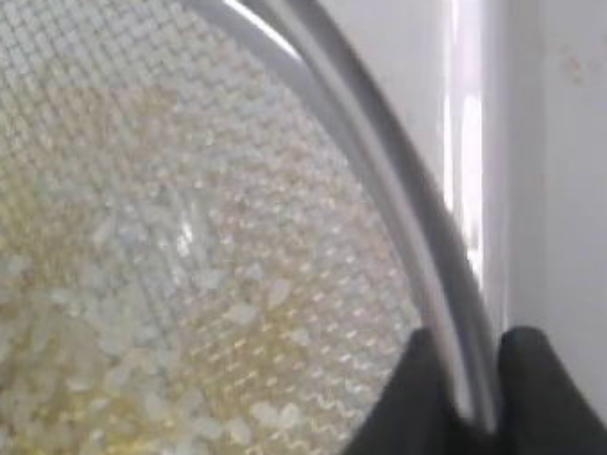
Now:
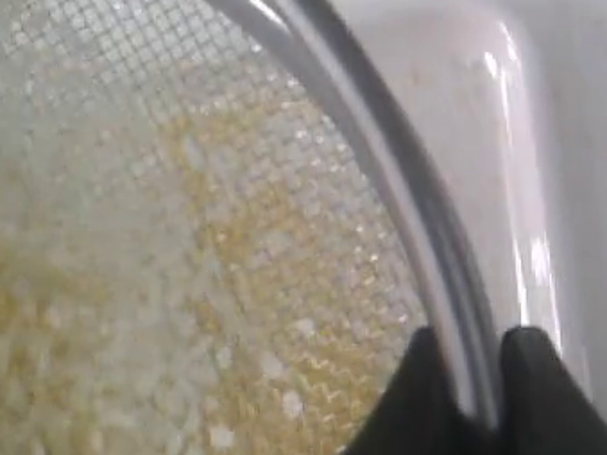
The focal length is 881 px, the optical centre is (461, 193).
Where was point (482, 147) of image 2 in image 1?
[418, 39]
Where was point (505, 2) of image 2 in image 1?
out of view
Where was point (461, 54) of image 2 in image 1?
out of view
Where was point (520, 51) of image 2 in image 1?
out of view
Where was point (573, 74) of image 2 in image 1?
out of view
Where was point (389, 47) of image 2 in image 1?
out of view
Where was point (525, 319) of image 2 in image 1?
hidden
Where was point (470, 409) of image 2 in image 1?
on the gripper
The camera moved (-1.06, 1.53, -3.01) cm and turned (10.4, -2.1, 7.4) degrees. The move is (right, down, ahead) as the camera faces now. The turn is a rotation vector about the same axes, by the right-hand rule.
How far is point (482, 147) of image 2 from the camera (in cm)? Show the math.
Same point in image 1: (418, 39)
Lens distortion: small
Without the rotation = (418, 39) rotated by (-10.4, 2.1, -7.4) degrees = (442, 205)
Disparity in y = 205 − 147 = 58 px
Pixels from centre = 205 − 193 = 12 px
Depth = (focal length × move down − pixels from centre × move ahead) ÷ disparity = (881 × 1.53 − 12 × (-3.01)) ÷ 58 = (1347.93 − (-36.12)) ÷ 58 = 1384.05 ÷ 58 = 23.9 cm
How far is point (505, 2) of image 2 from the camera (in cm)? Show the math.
Same point in image 1: out of view, so can't triangulate
Depth ≈ 25.3 cm
